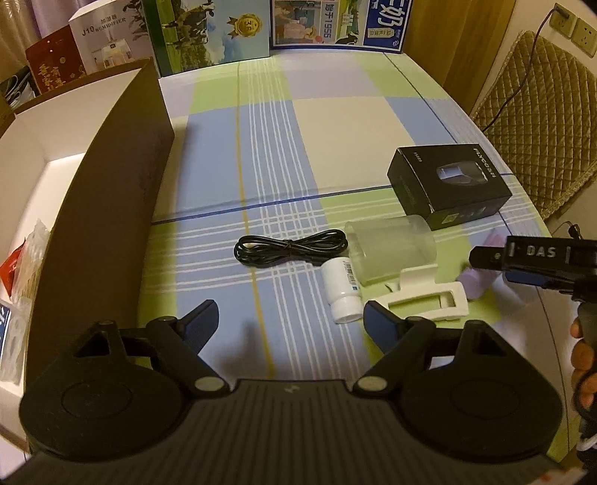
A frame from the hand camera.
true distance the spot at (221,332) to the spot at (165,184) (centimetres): 17.2
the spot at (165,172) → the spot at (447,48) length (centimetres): 79.0
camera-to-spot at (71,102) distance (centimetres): 23.1
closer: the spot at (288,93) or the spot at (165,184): spot at (165,184)
